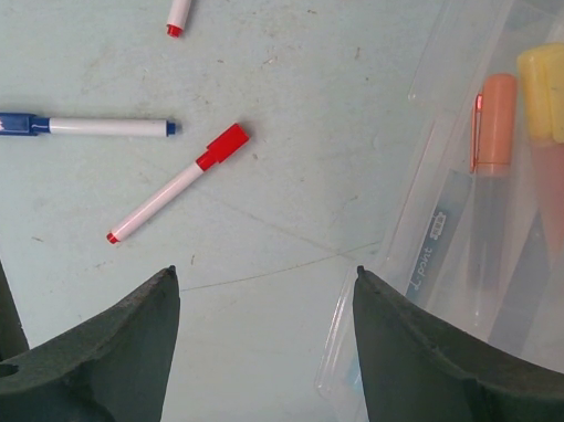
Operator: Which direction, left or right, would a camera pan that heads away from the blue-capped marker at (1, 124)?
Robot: right
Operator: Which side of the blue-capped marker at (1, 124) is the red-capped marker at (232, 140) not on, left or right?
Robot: left
